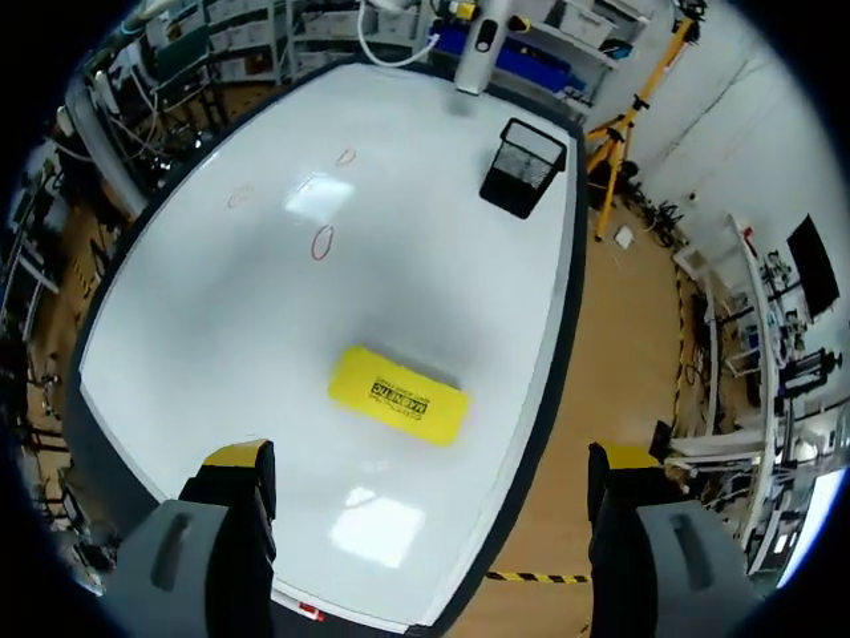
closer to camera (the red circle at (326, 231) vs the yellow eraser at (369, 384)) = yellow eraser
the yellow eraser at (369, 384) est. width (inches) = 1.8
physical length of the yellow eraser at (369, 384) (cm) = 10.8
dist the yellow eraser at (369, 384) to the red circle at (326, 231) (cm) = 17.5
